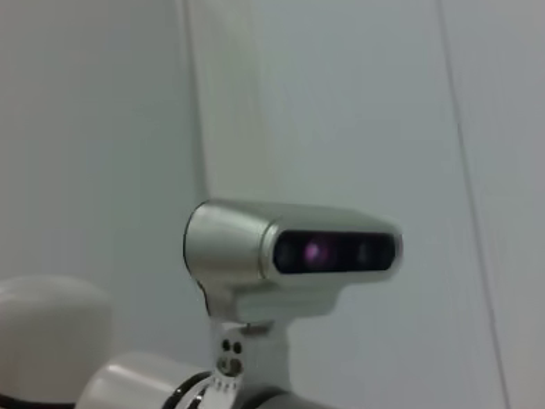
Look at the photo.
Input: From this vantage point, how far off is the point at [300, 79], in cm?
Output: 96.1 centimeters.
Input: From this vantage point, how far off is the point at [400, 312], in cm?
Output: 80.3 centimeters.
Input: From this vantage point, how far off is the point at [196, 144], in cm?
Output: 137.7 centimeters.
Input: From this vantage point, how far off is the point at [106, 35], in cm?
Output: 136.5 centimeters.
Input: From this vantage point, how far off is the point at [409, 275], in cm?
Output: 78.2 centimeters.
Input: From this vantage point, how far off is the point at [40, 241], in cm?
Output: 129.7 centimeters.
